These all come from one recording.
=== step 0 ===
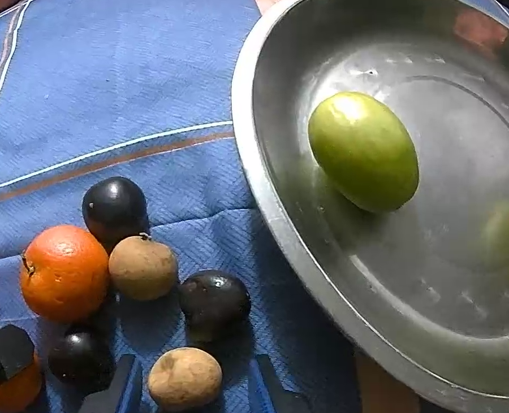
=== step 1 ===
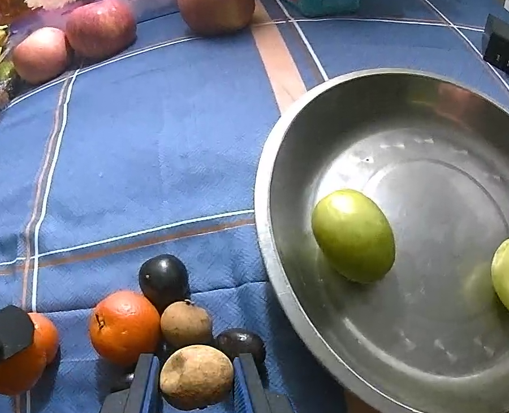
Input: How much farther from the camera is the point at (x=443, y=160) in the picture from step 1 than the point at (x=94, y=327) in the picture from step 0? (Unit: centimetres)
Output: 10.3 cm
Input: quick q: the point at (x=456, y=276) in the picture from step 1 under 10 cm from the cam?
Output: Nope
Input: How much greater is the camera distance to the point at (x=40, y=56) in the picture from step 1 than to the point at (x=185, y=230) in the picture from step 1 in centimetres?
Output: 10.0 cm
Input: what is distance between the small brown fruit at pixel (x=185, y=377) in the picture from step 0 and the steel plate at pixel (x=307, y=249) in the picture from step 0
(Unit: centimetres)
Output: 5.8 cm
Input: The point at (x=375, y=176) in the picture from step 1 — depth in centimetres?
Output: 22.2 cm
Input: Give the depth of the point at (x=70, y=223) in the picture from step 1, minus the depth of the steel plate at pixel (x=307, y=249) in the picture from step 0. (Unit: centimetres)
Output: 11.6 cm
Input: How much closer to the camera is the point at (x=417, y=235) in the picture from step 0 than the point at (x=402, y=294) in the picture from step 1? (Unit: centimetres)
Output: 3.7 cm
